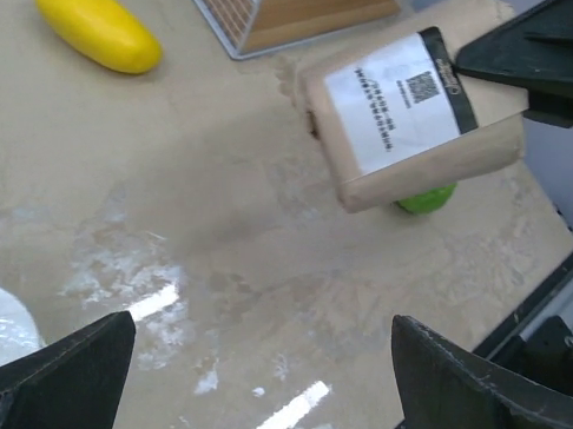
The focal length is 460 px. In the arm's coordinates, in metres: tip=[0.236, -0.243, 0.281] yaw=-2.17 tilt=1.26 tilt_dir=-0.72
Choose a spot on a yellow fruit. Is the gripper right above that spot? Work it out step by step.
Yellow fruit: pixel (78, 8)
Spot straight below the gripper: (159, 396)
Error right in the image ≈ -0.113 m
Error up in the image ≈ 0.326 m
Image right, in the arm's axes = (cos(yaw), sin(yaw)) = (cos(-2.17), sin(-2.17)) = (-0.564, -0.826)
Image up, in the arm's axes = (-sin(yaw), cos(yaw)) = (0.826, -0.564)
Move = error right × image right + error up × image up = -0.113 × (-0.564, -0.826) + 0.326 × (0.826, -0.564) = (0.333, -0.091) m
New position = tip + move = (0.236, -0.243) + (0.333, -0.091) = (0.569, -0.334) m
Length of the move = √(0.333² + (-0.091)²) = 0.345 m
Lined up (within 0.02 m)? 0.345 ≥ 0.02, so no
